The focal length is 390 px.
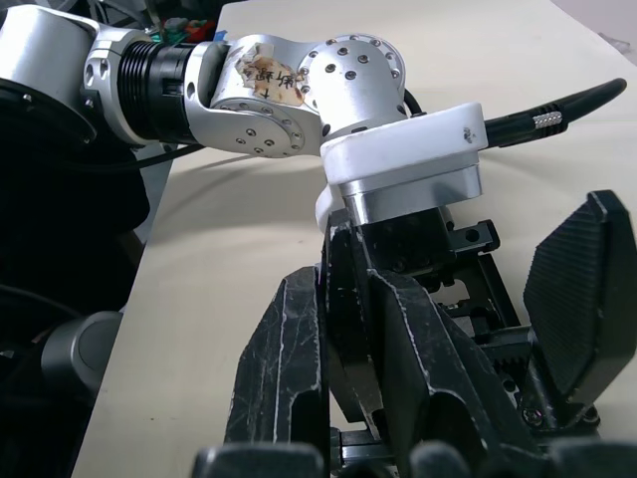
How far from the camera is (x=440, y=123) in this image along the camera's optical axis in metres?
0.107

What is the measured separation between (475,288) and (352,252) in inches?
3.39

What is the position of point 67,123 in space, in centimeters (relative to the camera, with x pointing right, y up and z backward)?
(-14.7, 6.5, -22.4)

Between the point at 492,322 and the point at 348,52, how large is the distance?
0.471ft

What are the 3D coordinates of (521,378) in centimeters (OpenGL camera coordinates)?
(5.9, -4.2, -11.4)

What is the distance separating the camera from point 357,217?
0.370 feet

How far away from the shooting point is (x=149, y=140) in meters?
0.249

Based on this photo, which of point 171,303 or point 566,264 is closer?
point 566,264

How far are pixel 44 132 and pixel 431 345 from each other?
0.826ft

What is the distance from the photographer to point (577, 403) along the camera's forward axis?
92 mm

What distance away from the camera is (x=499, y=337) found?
0.399ft

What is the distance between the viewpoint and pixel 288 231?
0.838ft

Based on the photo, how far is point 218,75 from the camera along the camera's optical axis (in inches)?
8.51

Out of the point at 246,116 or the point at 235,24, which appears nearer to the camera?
the point at 246,116

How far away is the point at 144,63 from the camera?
219 millimetres

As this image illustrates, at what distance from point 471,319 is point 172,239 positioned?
0.691 feet

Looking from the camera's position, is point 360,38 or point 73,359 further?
point 73,359

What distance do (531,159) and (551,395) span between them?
188mm

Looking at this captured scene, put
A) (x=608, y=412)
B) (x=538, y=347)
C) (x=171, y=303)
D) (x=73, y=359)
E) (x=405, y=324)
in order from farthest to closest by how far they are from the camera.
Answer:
(x=73, y=359)
(x=171, y=303)
(x=608, y=412)
(x=538, y=347)
(x=405, y=324)

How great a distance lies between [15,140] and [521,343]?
280 millimetres

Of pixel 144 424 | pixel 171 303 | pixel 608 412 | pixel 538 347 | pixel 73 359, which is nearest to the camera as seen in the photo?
pixel 538 347

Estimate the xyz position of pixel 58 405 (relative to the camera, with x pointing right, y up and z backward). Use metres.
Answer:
(-0.215, -0.139, -0.316)

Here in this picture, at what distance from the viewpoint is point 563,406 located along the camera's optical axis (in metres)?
0.098
